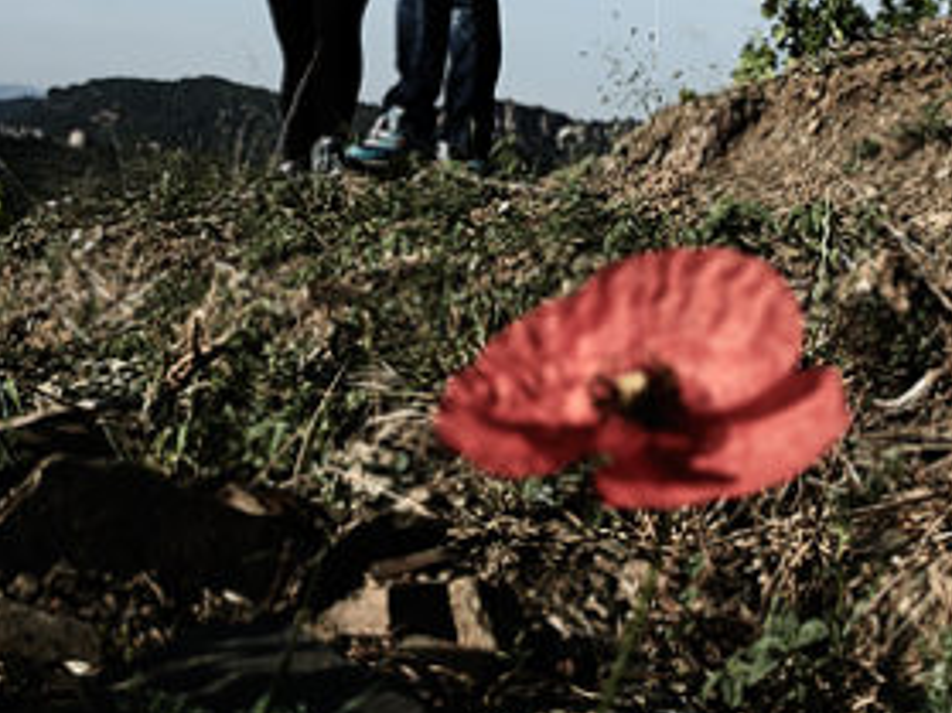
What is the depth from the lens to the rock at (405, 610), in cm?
234.0
